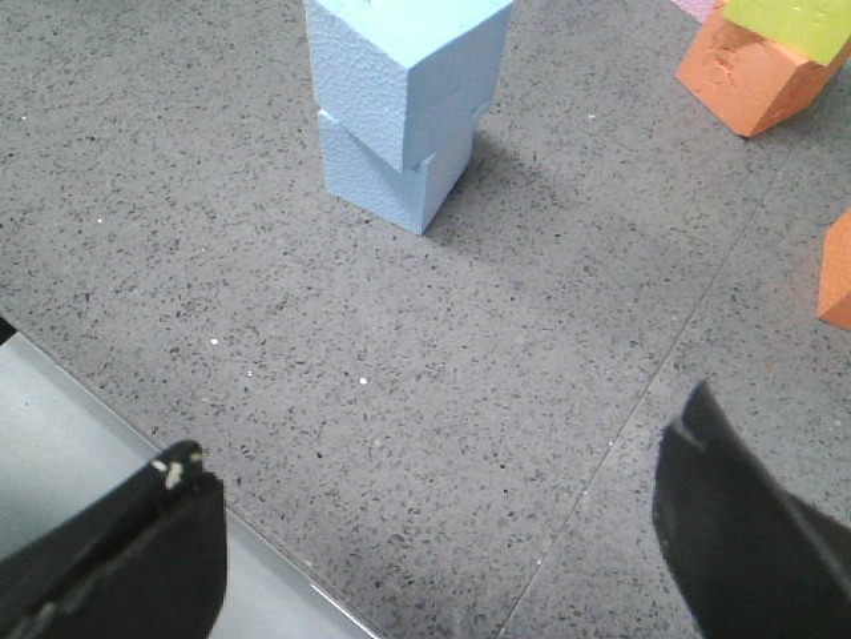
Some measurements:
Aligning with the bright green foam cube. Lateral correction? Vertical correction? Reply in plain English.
Just 19.5cm to the right and 8.5cm up.
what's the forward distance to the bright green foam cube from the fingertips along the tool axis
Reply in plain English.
About 26.6cm along the axis.
